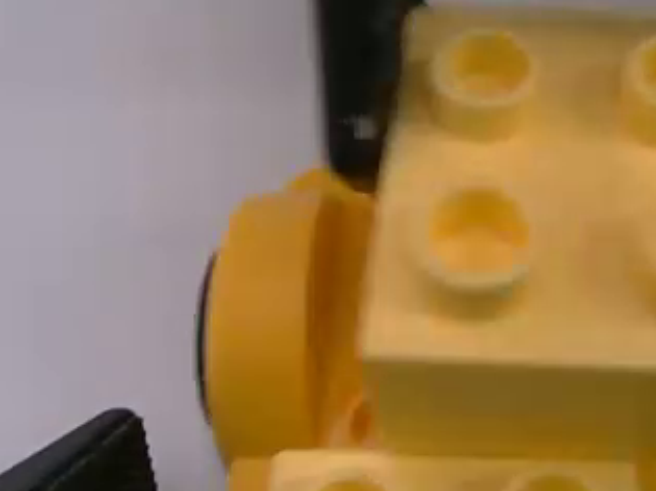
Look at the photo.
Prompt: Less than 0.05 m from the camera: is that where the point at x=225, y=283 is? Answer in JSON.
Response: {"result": false}

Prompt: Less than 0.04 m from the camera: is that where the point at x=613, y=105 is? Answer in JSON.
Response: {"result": false}

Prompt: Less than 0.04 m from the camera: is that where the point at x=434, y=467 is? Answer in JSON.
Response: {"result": false}

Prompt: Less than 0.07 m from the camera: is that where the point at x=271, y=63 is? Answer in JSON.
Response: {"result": false}

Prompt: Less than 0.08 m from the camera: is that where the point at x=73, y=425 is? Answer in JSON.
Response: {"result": false}

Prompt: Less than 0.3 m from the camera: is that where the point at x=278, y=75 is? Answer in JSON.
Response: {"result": true}

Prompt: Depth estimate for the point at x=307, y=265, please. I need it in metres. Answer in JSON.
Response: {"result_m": 0.096}

